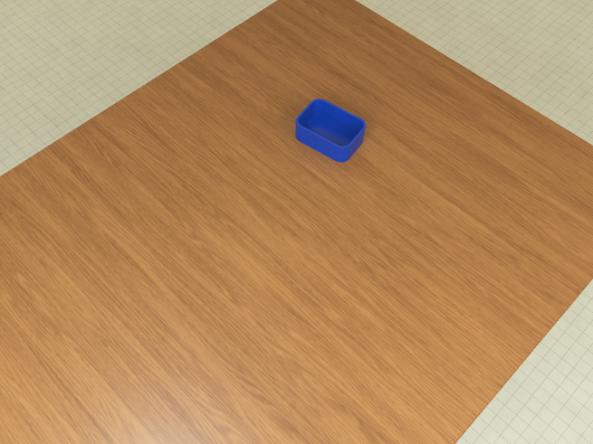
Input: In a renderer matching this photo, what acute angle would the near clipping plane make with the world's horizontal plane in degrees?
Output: 33 degrees
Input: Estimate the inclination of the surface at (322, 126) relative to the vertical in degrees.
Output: 90 degrees
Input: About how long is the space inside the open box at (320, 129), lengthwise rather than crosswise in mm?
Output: 100mm
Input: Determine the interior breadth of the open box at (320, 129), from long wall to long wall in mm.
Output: 68mm
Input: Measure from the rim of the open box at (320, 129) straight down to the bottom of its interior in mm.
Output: 35mm
